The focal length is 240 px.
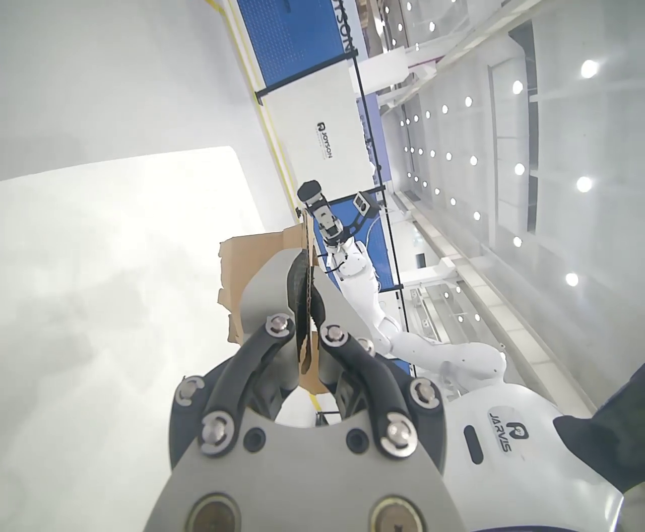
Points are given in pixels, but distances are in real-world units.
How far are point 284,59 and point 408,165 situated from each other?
20.342 ft

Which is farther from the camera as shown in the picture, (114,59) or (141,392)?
(114,59)

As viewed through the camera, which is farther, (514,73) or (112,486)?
(514,73)

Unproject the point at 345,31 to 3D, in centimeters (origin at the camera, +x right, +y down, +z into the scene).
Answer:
(38.8, -244.4, 232.1)

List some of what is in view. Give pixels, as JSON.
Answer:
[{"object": "carton", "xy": [251, 262]}]

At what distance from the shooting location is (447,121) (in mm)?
5969

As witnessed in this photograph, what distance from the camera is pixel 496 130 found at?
4.548 meters

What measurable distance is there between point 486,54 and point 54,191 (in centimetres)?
675.9

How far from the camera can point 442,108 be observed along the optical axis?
5.985 m

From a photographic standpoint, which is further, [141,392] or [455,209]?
[455,209]

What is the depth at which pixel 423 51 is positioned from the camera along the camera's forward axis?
4.269 metres

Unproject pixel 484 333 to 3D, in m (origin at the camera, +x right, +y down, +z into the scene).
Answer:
(3.915, 1.387, 5.198)

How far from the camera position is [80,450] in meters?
0.228

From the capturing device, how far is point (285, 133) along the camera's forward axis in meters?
2.890

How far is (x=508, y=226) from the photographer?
4.756 m

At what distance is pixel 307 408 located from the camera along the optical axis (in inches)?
91.72

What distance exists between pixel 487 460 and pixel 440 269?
6.565 meters

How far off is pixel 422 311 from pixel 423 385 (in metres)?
6.772
